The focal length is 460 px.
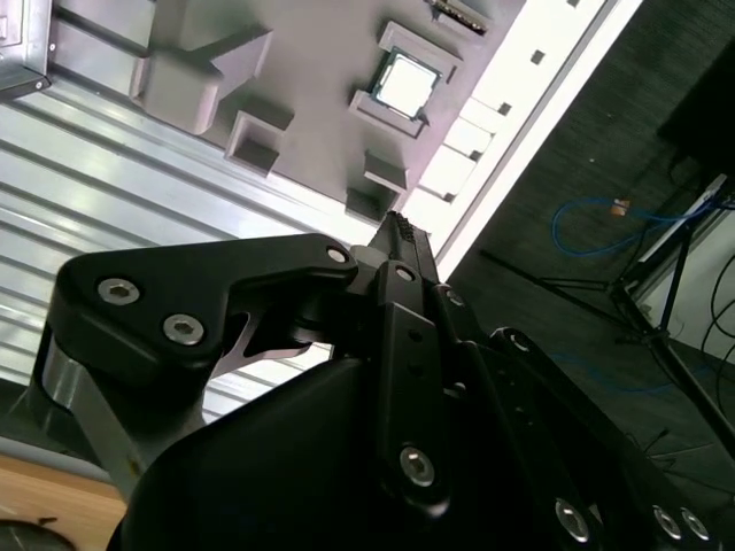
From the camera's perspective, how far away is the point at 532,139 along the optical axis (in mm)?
350

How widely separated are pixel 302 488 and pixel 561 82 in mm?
345

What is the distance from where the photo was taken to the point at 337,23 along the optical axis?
0.304 m

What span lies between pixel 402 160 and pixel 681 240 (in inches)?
42.58

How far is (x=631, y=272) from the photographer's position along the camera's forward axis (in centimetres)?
127.5

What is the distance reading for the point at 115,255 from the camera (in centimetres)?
8.3

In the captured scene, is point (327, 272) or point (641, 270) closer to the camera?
point (327, 272)

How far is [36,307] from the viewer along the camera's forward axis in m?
0.453

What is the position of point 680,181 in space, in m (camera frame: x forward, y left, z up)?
(1.241, -0.867, 0.248)

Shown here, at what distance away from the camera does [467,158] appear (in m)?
0.361

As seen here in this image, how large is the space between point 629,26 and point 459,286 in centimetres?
80.5

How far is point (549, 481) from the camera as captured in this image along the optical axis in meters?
0.073

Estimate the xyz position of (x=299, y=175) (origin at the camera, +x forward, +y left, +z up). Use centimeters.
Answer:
(36.5, 5.4, 7.8)

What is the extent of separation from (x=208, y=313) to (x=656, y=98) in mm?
1364

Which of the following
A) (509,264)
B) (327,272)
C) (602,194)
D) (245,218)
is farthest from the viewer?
(509,264)

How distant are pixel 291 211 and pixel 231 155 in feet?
0.280

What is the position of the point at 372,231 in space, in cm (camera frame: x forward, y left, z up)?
(40.0, -0.6, 3.6)

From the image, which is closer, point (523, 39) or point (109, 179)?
point (523, 39)

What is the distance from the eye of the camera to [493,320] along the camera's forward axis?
5.009 feet

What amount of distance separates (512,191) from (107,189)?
43.61 inches

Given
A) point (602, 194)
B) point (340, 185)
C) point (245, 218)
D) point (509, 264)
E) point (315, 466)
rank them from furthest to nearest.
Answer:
point (509, 264)
point (602, 194)
point (245, 218)
point (340, 185)
point (315, 466)

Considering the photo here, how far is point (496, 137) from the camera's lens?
35.0cm

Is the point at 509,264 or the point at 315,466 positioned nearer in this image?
the point at 315,466
